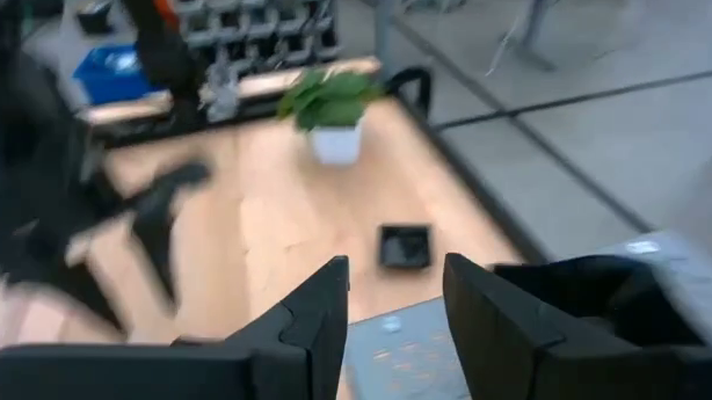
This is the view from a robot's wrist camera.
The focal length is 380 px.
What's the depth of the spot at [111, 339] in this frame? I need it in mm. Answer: The depth is 375 millimeters.
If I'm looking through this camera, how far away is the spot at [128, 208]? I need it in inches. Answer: The depth is 10.1 inches.
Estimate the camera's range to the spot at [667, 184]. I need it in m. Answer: Maybe 1.734 meters.
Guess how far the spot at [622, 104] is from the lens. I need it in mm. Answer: Maybe 2292 millimeters.
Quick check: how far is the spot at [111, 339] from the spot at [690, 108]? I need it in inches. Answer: It's about 117.0 inches.
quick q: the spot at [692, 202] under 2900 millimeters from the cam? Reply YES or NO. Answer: YES
